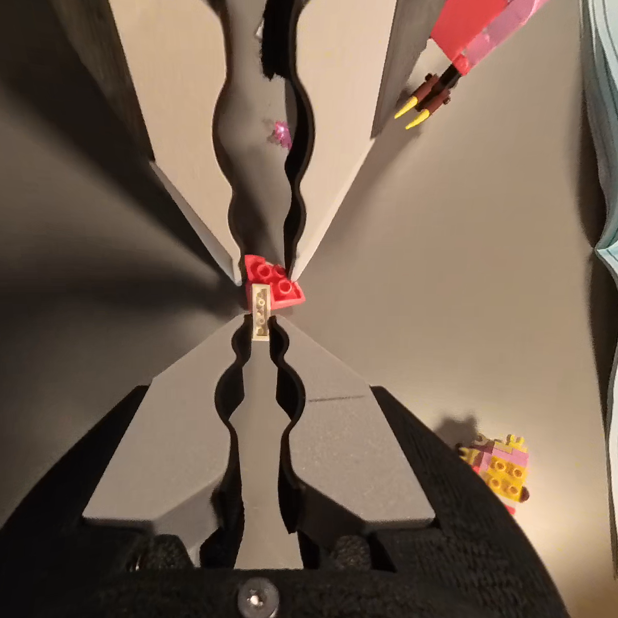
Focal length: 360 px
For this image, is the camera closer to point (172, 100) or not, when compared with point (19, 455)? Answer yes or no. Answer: Yes.
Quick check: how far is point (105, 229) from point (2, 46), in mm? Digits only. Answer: 79
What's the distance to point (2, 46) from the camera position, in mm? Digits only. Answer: 141
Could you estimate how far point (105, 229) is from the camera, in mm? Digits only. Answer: 147
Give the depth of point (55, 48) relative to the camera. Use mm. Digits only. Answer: 147
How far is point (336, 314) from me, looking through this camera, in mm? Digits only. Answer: 177
